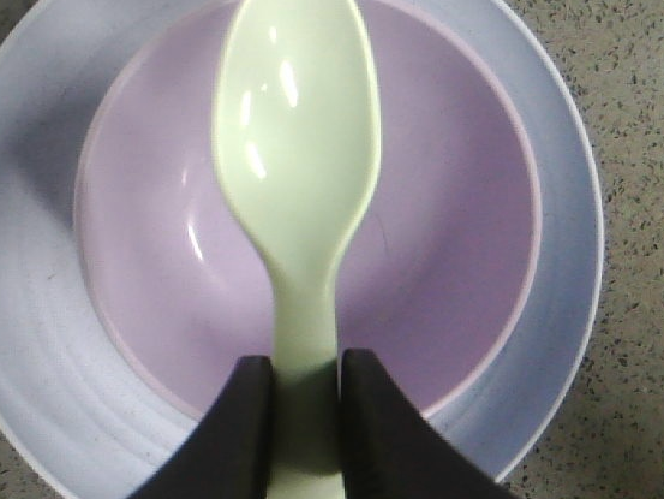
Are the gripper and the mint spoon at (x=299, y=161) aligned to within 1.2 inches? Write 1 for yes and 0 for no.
0
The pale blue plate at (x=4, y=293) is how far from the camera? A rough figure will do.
It's 8 inches away.
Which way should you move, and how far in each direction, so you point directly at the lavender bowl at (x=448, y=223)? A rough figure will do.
2 inches right and 0 inches up to line up with the lavender bowl at (x=448, y=223).
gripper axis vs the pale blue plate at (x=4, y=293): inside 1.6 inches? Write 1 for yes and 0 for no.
0
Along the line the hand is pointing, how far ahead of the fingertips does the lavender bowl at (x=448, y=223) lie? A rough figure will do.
Roughly 4 inches ahead of the tips.
